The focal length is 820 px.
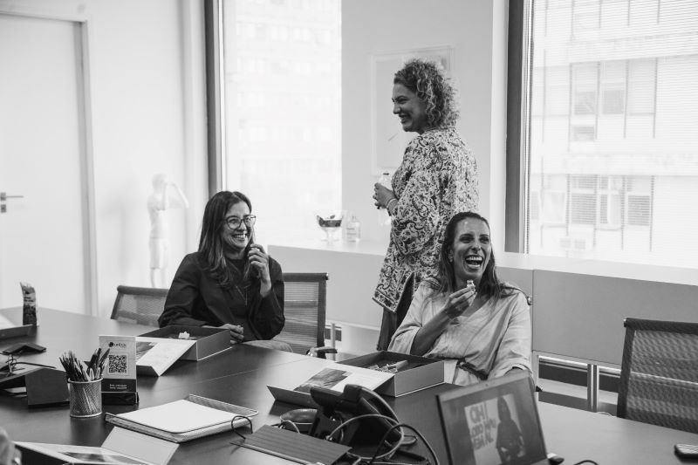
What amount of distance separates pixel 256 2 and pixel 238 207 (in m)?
3.30

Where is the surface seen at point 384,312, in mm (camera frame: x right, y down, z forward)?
(153, 347, 3549)

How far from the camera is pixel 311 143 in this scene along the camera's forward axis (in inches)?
235

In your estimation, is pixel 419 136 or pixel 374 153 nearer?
pixel 419 136

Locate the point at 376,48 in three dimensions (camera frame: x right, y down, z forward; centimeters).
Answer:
(17, -116, 519)

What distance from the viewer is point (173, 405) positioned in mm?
2137

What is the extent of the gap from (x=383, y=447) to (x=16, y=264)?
4.29 m

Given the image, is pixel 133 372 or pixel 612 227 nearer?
pixel 133 372

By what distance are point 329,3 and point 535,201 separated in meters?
2.12

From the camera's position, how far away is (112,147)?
5.91 meters

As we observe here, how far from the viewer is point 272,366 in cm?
259

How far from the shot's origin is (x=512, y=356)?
8.68 ft

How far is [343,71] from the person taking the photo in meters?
5.38

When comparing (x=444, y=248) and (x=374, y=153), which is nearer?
(x=444, y=248)

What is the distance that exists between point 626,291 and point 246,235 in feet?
5.73

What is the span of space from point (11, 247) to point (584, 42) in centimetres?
382

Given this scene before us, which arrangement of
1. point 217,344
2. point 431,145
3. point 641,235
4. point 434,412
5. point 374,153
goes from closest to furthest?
point 434,412 < point 217,344 < point 431,145 < point 641,235 < point 374,153

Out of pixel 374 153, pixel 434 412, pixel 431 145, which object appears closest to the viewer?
pixel 434 412

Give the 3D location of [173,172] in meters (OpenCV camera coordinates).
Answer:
(-1.36, -0.47, 6.36)

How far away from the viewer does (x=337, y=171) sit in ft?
19.1

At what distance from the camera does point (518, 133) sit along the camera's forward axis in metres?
4.79

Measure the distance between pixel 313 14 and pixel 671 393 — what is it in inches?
165

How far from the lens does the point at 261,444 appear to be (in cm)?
186
